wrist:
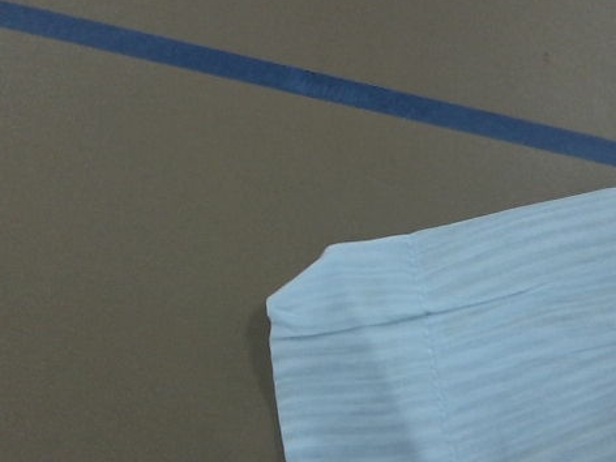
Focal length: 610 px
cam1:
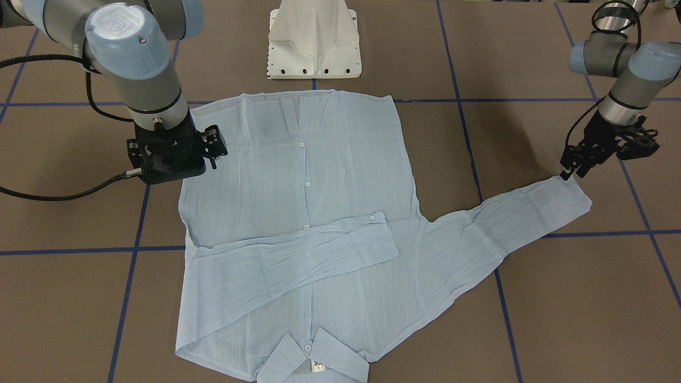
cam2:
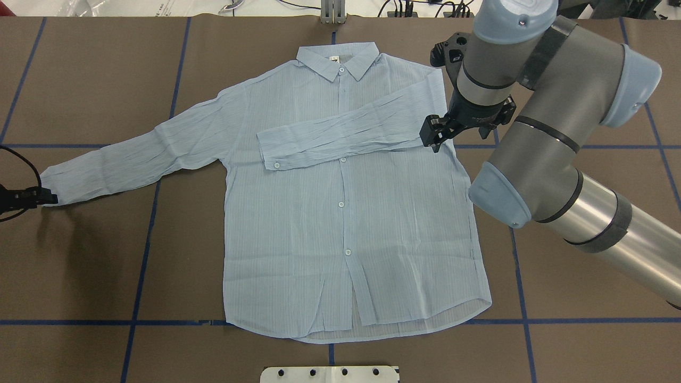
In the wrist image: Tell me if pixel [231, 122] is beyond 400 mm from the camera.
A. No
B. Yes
A. No
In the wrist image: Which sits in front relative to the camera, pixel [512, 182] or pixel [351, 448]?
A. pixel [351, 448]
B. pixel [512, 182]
A. pixel [351, 448]
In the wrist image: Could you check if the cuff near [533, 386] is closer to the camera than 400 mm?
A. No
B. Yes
B. Yes
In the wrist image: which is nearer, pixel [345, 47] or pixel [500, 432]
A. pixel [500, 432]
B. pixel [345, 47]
A. pixel [500, 432]
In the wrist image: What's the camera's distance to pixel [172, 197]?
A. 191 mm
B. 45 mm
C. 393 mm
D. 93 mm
A. 191 mm
